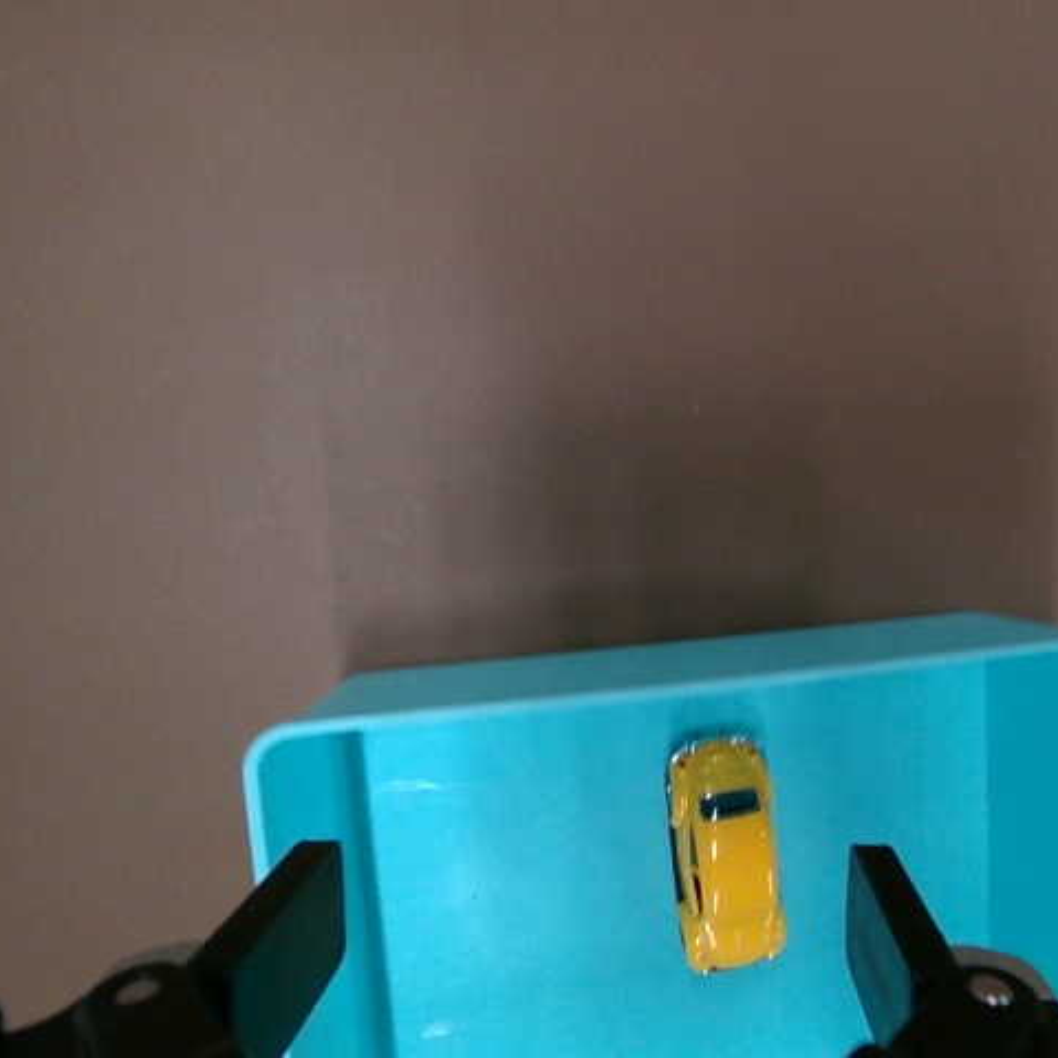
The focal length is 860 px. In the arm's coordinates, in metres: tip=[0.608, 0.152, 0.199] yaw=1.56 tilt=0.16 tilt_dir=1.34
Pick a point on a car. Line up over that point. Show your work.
Car: pixel (724, 856)
Spot straight below the gripper: (565, 684)
Error right in the image ≈ 0.066 m
Error up in the image ≈ -0.094 m
Image right, in the arm's axes = (cos(yaw), sin(yaw)) = (cos(1.56), sin(1.56)) = (0.011, 1.000)
Image up, in the arm's axes = (-sin(yaw), cos(yaw)) = (-1.000, 0.011)
Move = error right × image right + error up × image up = 0.066 × (0.011, 1.000) + (-0.094) × (-1.000, 0.011) = (0.095, 0.065) m
Goal = tip + move = (0.608, 0.152) + (0.095, 0.065) = (0.703, 0.217) m
Length of the move = √(0.095² + 0.065²) = 0.115 m
Lined up to begin with (within 0.02 m)? 0.115 ≥ 0.02, so no
